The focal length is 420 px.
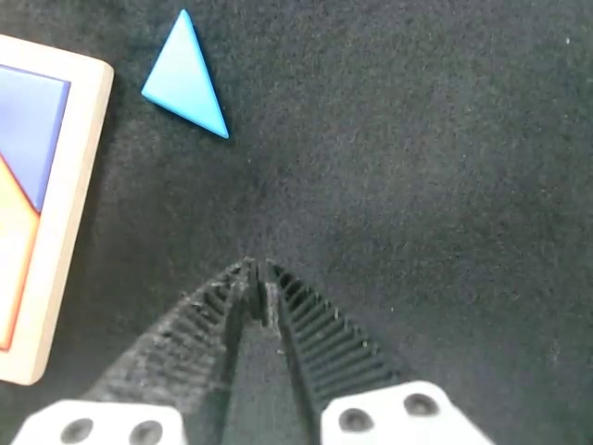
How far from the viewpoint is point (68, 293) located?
0.16m

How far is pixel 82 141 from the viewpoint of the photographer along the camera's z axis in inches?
6.01

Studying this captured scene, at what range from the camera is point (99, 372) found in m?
0.16

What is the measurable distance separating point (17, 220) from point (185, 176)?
0.06 meters

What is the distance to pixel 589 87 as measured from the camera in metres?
0.16

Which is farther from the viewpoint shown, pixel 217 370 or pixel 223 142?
pixel 223 142

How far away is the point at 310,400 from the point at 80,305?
0.374ft

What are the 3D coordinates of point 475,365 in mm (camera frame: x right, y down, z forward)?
(70, 57, 161)

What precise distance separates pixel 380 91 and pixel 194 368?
119 millimetres

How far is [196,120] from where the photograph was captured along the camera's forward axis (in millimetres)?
152

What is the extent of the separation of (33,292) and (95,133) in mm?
62

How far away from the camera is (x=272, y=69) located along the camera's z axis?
0.520 feet

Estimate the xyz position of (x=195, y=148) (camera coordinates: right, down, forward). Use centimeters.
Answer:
(-3.6, -2.6, 15.9)

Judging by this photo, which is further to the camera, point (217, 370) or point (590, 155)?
point (590, 155)

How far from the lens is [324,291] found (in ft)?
0.53

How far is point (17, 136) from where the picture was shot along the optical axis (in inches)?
5.99

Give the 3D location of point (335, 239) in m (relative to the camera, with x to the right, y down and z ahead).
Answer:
(0.017, 0.009, 0.159)

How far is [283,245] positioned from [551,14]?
0.13 m

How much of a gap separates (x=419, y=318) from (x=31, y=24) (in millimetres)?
184

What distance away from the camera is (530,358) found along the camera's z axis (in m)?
0.16
